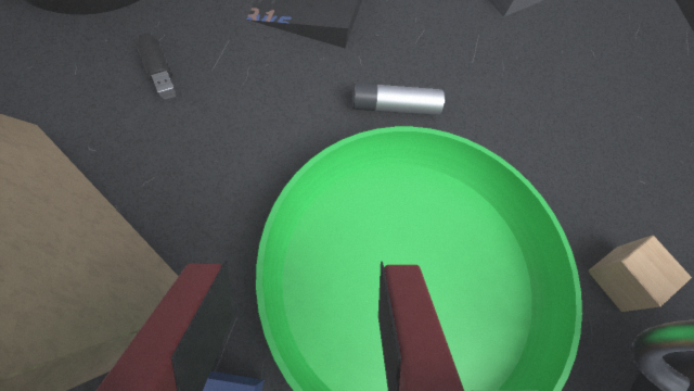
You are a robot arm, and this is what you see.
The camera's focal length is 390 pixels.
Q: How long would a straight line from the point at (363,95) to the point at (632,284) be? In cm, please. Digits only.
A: 15.8
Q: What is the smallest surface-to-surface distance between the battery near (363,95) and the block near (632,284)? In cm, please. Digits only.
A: 11.2
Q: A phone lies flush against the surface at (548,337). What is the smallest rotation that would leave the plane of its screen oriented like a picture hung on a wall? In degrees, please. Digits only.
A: 21
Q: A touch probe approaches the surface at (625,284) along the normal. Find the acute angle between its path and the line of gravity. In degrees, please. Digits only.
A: 90
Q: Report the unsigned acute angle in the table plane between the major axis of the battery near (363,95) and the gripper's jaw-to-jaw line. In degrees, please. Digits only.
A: 1
